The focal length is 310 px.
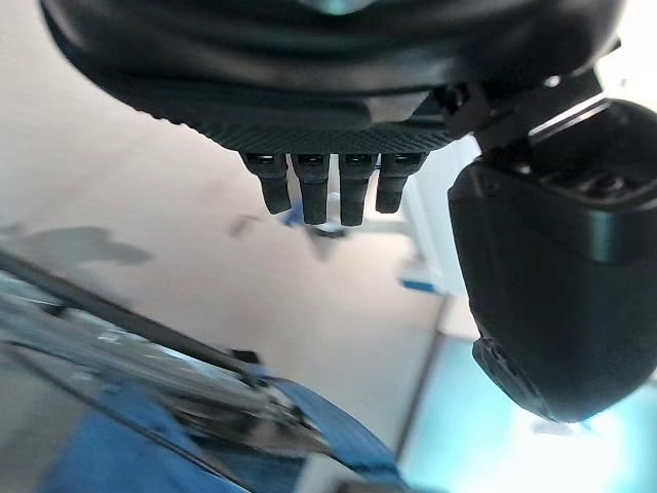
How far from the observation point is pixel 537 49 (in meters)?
0.044

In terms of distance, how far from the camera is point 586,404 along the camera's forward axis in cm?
6.0

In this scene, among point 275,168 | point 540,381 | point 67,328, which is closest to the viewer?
point 540,381

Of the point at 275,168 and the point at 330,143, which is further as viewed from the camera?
the point at 275,168

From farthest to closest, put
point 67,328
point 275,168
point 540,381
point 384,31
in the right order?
point 67,328
point 275,168
point 540,381
point 384,31

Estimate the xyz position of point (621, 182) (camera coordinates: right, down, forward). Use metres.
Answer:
(0.041, -0.011, 0.045)

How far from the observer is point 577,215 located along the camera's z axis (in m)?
0.046

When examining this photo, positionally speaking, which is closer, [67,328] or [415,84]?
[415,84]

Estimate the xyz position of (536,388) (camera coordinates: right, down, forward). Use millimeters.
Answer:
(42, 28, 66)

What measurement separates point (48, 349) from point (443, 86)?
366mm

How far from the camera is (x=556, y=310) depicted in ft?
0.183

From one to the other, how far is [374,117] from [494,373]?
6.8cm

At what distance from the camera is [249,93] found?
0.053 meters

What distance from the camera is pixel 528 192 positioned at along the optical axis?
5.1 centimetres

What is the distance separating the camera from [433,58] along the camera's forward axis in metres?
0.046

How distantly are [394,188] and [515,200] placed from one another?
10.8cm

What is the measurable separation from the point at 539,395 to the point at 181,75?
3.62 inches

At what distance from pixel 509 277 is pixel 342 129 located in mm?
46

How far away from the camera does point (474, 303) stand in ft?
0.233

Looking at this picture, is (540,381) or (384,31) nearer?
(384,31)

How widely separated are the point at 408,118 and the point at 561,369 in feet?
0.190

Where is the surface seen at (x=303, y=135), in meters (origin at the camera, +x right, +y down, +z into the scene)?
(-0.009, -0.028, 0.071)

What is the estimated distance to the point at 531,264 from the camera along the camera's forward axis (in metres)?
0.056
